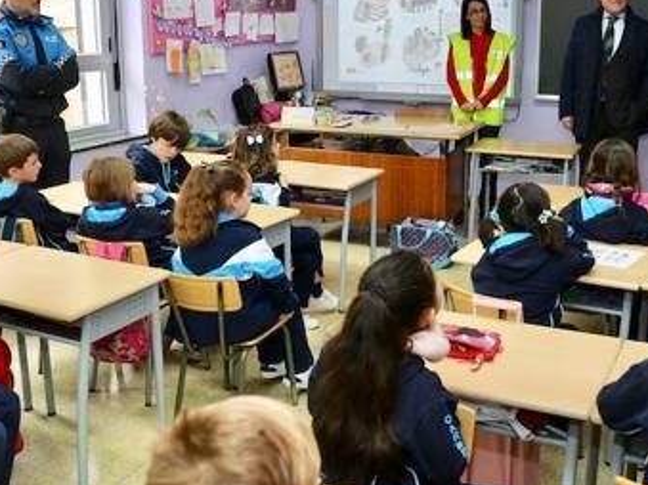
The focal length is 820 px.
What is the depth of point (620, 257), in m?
2.988
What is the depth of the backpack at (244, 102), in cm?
618.0
